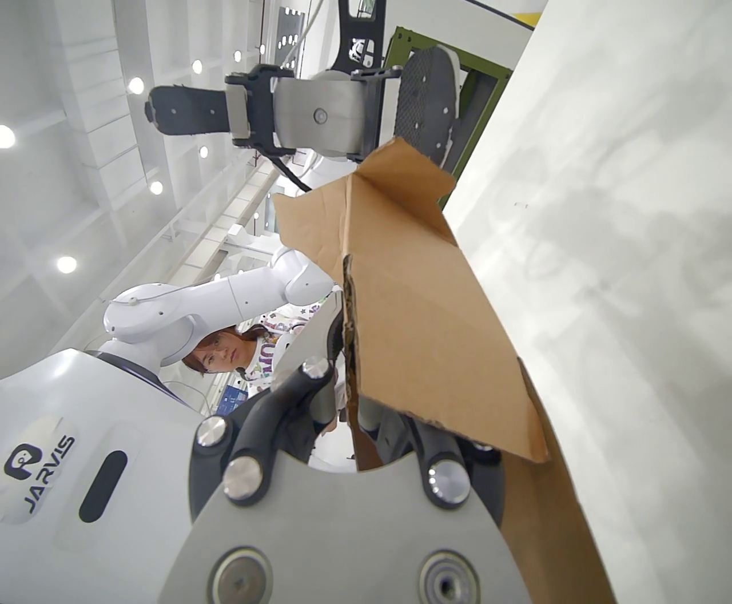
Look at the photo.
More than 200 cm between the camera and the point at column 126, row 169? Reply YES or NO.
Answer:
YES
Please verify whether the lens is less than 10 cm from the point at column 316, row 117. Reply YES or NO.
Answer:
NO
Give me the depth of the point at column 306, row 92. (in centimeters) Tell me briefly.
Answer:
The camera sees the point at column 306, row 92 at a depth of 15.9 cm.
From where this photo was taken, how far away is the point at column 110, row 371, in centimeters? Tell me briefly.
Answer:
Measured from the camera, the point at column 110, row 371 is 32.4 cm away.
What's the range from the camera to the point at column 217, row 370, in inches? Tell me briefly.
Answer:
Along the camera's viewing axis, the point at column 217, row 370 is 34.7 in out.
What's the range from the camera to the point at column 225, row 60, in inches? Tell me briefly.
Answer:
The point at column 225, row 60 appears at a camera distance of 184.0 in.
